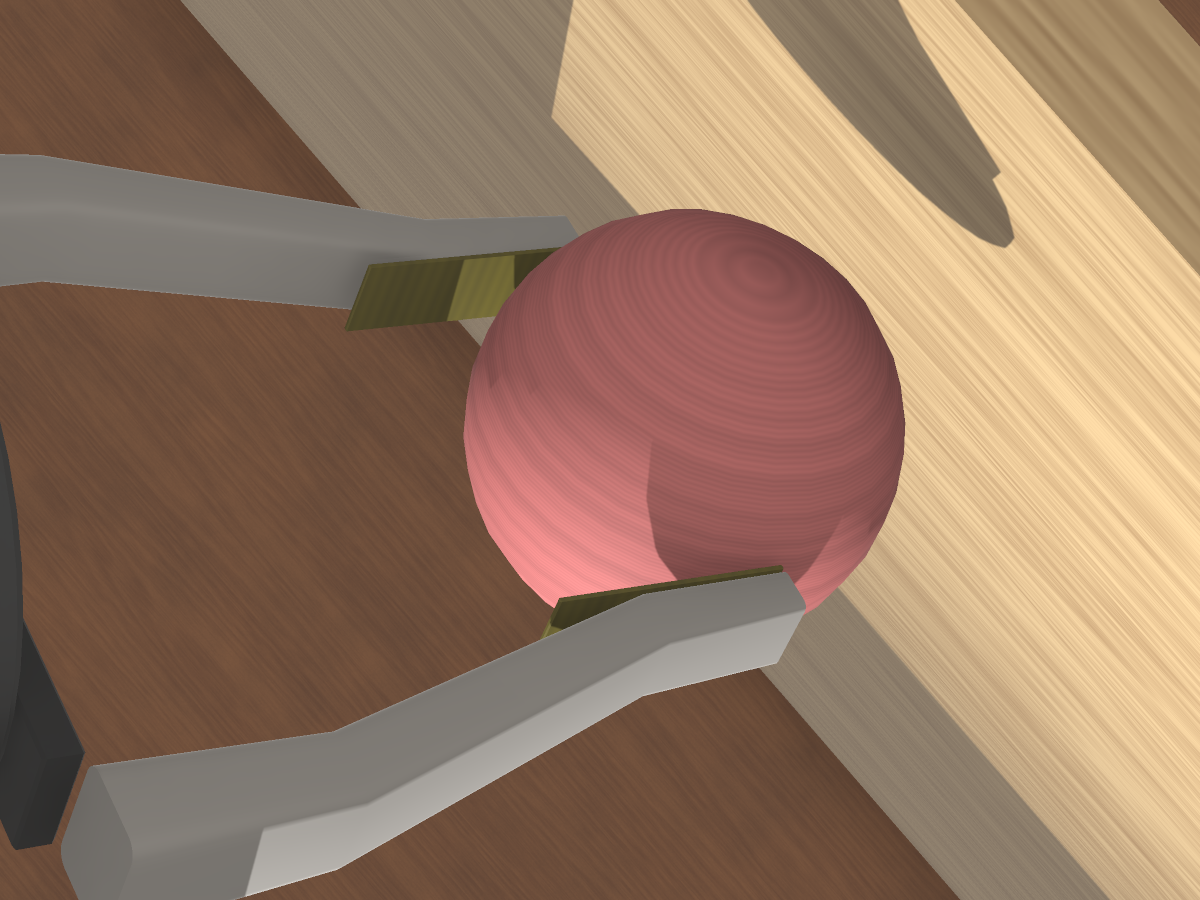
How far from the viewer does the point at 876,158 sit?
0.601m

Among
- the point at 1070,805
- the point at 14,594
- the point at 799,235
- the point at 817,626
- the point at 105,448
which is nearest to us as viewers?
the point at 14,594

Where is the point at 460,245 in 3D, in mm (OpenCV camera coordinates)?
(-21, -31, 564)

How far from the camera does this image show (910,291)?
2.177ft

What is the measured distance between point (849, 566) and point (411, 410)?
3.922 feet

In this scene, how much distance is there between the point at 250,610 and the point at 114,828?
127.3cm

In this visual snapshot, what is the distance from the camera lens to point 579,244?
55.1 centimetres

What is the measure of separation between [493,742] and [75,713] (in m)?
1.254

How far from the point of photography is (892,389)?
550 millimetres

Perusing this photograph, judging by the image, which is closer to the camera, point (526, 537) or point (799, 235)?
point (526, 537)

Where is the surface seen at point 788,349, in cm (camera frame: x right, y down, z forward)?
(2.7, -1.4, 53.3)

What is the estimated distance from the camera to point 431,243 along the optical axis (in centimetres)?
56.2

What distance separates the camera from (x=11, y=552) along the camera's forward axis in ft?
1.508

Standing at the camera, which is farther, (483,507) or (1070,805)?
(1070,805)

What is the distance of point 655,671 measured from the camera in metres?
0.522

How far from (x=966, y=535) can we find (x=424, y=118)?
1.305 ft

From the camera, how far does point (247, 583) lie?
1.731 meters
